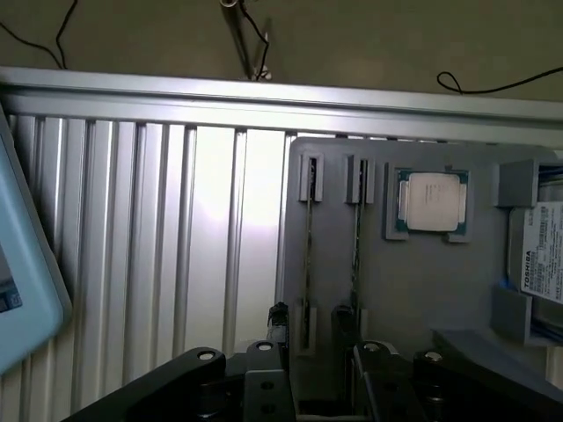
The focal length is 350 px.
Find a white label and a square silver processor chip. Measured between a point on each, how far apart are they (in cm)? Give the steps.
White label: pixel (542, 272), depth ≈ 22.0 cm
Square silver processor chip: pixel (433, 198), depth ≈ 24.9 cm
Gap in the image plane ≈ 7.6 cm
Depth gap = 24.9 − 22.0 = 2.9 cm
Distance = √(gap in the image plane² + depth gap²) = √(7.6² + 2.9²) = 8.1 cm
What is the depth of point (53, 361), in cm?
27.1
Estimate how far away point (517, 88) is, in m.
1.109
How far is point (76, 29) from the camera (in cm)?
111.7
